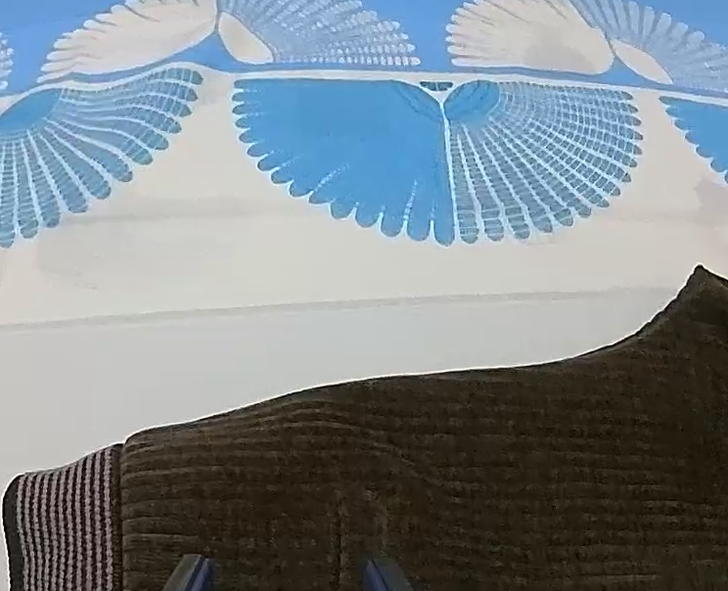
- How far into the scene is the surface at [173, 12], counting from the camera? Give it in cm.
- 53.9cm
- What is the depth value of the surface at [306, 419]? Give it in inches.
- 10.6in
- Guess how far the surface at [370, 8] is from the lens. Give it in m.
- 0.550m
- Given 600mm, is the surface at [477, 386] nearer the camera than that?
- Yes
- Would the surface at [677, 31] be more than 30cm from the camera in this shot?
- Yes
